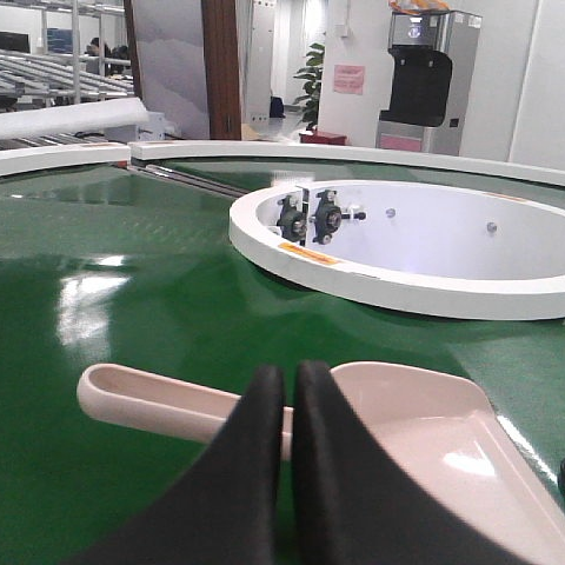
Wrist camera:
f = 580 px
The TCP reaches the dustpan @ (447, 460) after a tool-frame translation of 111mm to the right, 200mm down and 211mm forward.
